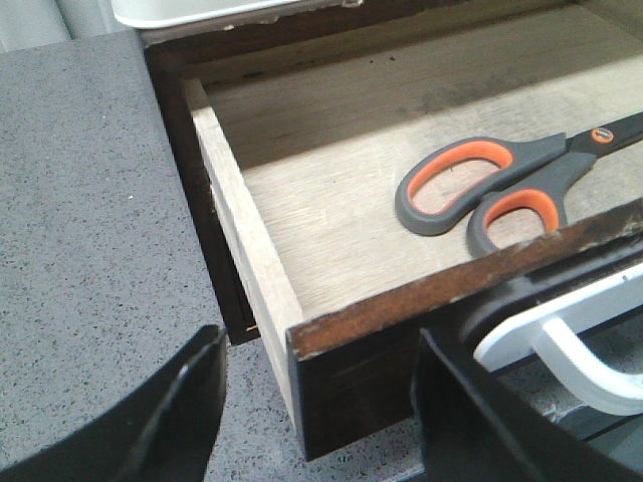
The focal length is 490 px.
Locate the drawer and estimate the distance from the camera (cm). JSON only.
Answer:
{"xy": [442, 289], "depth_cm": 11.6}

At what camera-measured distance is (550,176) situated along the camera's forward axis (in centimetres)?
24.6

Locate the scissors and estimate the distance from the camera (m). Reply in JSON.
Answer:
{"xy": [502, 181], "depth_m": 0.247}

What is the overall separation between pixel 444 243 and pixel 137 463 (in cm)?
18.7

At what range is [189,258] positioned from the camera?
382 millimetres

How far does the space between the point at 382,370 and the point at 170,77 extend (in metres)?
0.134

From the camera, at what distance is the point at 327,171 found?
25.2 centimetres

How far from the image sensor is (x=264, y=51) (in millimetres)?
200

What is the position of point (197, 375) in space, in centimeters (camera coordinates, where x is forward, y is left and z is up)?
(8.8, 2.2, -2.7)

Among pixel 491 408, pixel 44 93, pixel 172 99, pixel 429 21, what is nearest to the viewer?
pixel 491 408

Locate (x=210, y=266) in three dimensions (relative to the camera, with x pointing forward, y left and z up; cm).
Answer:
(26.8, 6.0, -2.5)

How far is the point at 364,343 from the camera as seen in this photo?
0.113m

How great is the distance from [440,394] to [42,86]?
0.599 metres

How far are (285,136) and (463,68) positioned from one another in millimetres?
135

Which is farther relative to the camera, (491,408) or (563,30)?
(563,30)

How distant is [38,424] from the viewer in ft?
0.975

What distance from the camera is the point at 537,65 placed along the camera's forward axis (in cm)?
32.6

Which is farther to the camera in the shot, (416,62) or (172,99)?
(416,62)

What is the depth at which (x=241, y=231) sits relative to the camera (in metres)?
0.147
